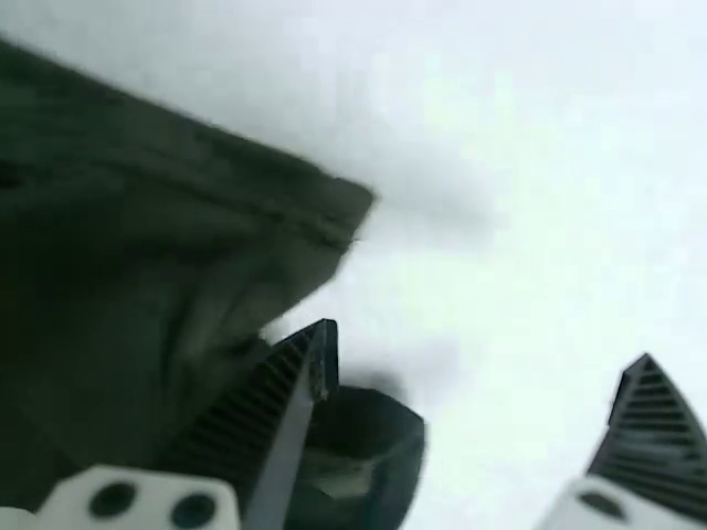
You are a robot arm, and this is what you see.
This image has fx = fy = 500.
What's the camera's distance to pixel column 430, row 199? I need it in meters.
Roughly 0.149 meters from the viewpoint.
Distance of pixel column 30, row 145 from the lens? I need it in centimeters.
14.1 centimeters from the camera.
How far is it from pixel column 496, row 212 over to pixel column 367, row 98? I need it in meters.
That's roughly 0.051 meters.
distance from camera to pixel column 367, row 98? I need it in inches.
That's 5.5 inches.
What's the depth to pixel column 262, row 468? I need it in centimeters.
8.3 centimeters, roughly.
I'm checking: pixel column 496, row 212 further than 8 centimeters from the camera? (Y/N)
Y.
